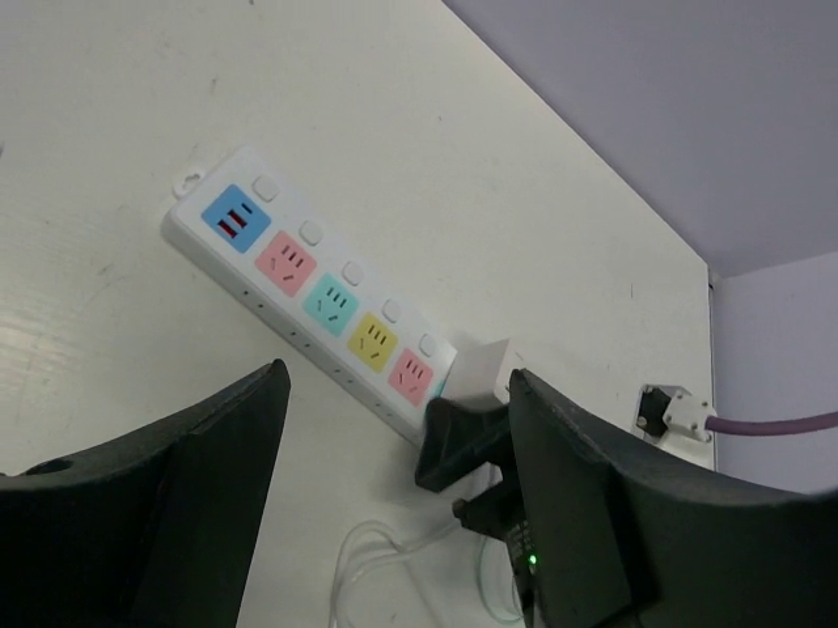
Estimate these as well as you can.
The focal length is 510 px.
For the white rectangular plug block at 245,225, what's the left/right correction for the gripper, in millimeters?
106 mm to the left or so.
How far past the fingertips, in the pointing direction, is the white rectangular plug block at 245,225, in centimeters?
Approximately 17.0 cm.
